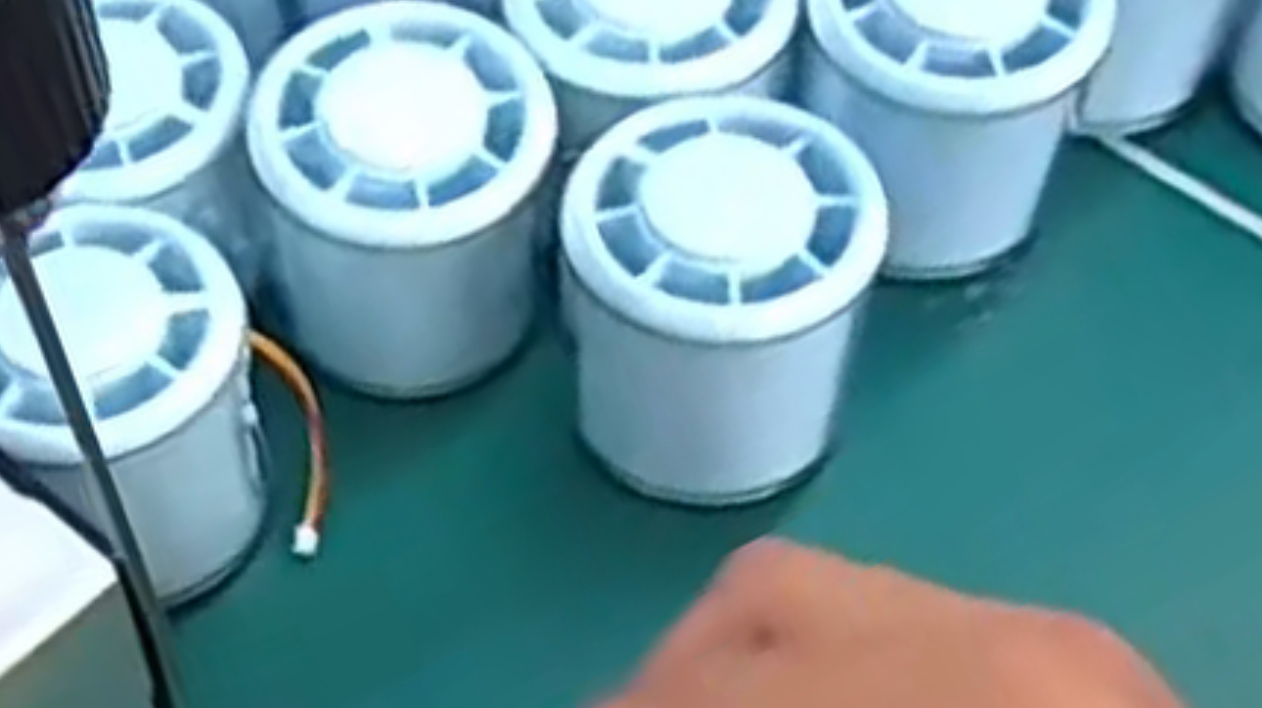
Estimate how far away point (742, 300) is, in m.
0.353
